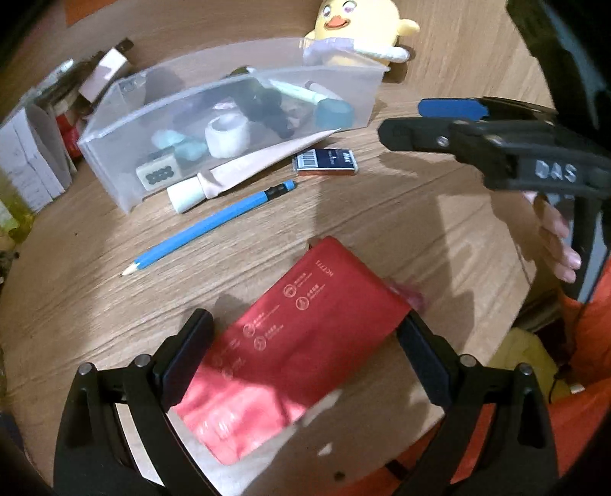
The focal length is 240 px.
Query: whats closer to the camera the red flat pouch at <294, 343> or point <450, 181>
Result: the red flat pouch at <294, 343>
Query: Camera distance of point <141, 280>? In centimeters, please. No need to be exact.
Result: 13 centimeters
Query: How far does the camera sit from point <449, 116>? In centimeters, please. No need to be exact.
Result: 14 centimeters
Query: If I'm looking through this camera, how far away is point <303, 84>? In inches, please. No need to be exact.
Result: 6 inches
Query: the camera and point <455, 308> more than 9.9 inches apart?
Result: no
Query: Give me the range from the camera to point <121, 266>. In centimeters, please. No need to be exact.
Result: 13 centimeters
